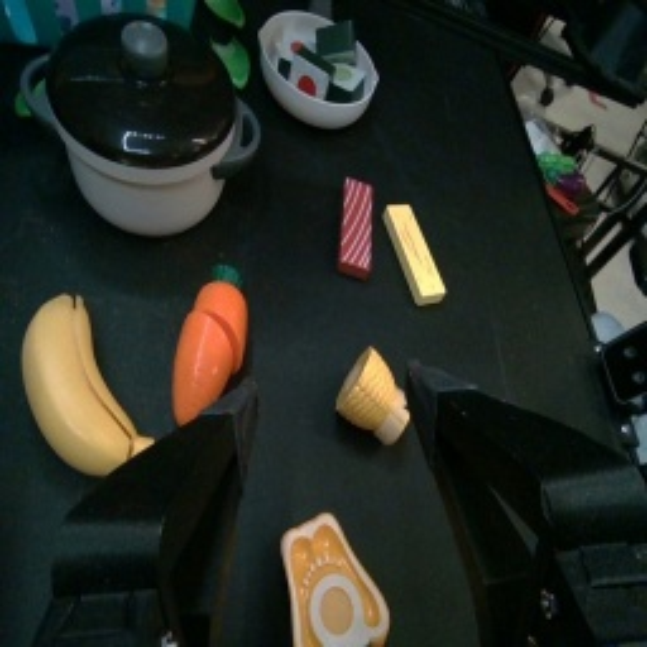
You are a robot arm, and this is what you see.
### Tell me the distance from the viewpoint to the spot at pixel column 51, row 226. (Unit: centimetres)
25.7 cm.

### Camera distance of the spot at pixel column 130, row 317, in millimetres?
246 mm.

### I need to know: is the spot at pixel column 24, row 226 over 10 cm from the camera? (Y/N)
Y.

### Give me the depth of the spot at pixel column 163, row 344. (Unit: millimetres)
244 mm.

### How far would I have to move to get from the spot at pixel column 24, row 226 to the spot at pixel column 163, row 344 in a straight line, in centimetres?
10.9 cm.

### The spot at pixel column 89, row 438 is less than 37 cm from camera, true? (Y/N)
Y.

